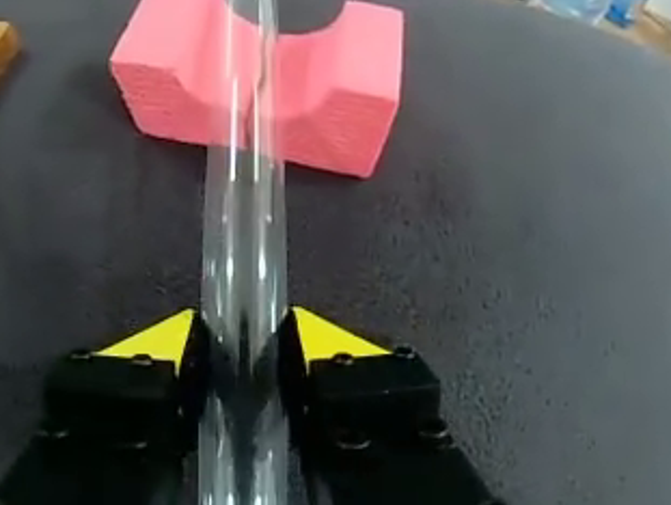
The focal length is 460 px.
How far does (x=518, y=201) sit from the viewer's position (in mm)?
157

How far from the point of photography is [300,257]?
136 mm

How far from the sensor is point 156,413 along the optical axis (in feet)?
0.23

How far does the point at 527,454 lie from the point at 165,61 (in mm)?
160

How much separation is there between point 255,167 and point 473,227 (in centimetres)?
7.8

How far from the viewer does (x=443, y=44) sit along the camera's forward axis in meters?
0.18

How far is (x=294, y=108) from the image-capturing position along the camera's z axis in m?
0.13

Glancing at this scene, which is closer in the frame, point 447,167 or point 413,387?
point 413,387

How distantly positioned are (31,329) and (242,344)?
6.6 cm

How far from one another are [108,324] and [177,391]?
53 millimetres

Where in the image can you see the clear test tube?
[244, 124]

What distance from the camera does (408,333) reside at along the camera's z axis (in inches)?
5.21

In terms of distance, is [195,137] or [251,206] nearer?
[251,206]

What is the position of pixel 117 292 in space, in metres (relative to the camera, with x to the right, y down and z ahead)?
(-0.062, 0.014, 0.122)

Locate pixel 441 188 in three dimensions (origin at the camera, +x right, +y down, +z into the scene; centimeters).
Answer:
(3.7, -2.1, 15.4)

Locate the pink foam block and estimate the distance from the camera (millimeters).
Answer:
[339,89], 115 millimeters

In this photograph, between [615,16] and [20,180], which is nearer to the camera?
[20,180]

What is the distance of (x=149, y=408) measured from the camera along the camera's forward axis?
7.0cm

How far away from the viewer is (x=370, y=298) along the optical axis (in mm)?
135
